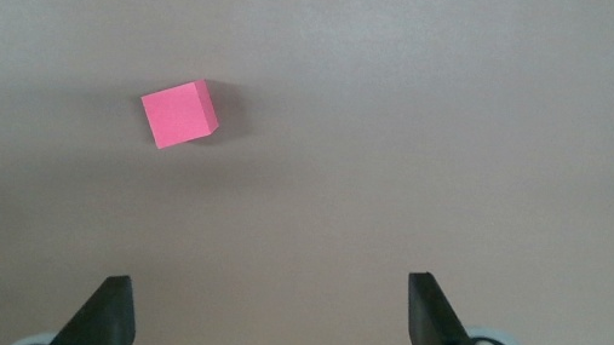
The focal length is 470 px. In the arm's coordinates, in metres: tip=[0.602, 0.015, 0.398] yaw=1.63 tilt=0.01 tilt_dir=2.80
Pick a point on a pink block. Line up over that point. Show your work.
Pink block: at (181, 113)
Spot straight below the gripper: (289, 125)
Gap right in the picture ≈ -0.111 m
Gap up in the picture ≈ 0.024 m
Picture right, in the arm's axes = (cos(yaw), sin(yaw)) = (cos(1.63), sin(1.63)) = (-0.059, 0.998)
Picture up, in the arm's axes = (-sin(yaw), cos(yaw)) = (-0.998, -0.059)
Move = gap right · picture right + gap up · picture up = -0.111 · (-0.059, 0.998) + 0.024 · (-0.998, -0.059) = (-0.017, -0.112) m
Target = tip + move = (0.602, 0.015) + (-0.017, -0.112) = (0.585, -0.097) m
Length of the move = √((-0.017)² + (-0.112)²) = 0.113 m
Already lined up (within 0.02 m)? 0.113 ≥ 0.02, so no
